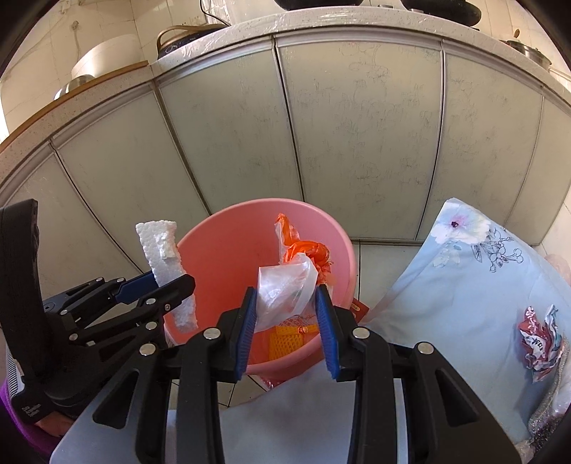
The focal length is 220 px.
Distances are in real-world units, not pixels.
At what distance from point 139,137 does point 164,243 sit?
508mm

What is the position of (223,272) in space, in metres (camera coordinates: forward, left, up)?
(0.328, 0.097, -0.057)

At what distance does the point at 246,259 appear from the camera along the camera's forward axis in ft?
1.15

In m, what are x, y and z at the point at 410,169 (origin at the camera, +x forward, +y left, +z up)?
(0.520, -0.345, 0.183)

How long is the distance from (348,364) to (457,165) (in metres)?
0.65

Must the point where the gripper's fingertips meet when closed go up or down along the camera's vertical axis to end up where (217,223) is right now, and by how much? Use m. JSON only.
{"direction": "up", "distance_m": 0.053}

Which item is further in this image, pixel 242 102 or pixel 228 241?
pixel 242 102

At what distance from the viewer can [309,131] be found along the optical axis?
51.8 centimetres

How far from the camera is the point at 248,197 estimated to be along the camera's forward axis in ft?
2.40

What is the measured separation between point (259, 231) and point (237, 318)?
0.24 m

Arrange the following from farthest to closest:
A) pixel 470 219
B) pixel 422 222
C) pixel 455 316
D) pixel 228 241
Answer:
pixel 422 222
pixel 228 241
pixel 470 219
pixel 455 316

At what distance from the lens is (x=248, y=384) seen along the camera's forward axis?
1.749ft

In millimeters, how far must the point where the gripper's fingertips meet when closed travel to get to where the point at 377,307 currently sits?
105

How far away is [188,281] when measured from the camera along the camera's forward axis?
0.530ft

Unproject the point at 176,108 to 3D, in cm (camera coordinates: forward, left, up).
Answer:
(51.7, 33.0, 38.0)

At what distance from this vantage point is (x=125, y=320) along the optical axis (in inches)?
3.74

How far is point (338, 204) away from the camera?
674 mm

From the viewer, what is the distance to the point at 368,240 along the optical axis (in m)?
0.76

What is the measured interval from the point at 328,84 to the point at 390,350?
52.9 centimetres

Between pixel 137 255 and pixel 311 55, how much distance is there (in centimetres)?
66.2

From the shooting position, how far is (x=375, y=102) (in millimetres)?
419

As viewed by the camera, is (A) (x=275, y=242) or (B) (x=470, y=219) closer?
(B) (x=470, y=219)

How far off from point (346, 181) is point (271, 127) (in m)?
0.26

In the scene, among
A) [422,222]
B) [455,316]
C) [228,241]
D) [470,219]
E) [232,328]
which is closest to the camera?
[232,328]

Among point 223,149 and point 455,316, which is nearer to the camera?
point 455,316

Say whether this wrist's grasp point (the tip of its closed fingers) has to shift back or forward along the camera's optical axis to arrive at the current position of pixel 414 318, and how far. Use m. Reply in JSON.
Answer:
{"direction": "forward", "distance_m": 0.028}

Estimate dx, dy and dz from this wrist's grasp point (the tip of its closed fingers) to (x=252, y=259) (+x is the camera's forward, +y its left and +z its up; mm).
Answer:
(225, 56, -3)
